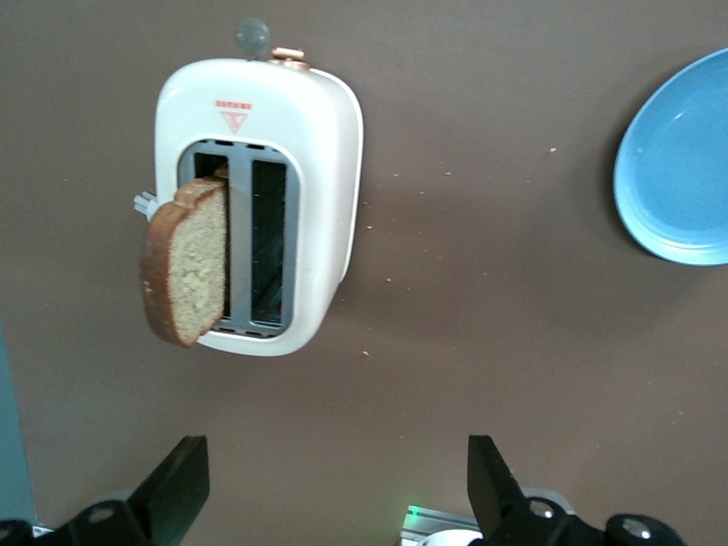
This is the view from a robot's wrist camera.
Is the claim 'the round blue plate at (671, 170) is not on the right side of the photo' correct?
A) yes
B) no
B) no
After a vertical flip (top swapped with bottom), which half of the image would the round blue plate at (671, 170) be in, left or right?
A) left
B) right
B) right
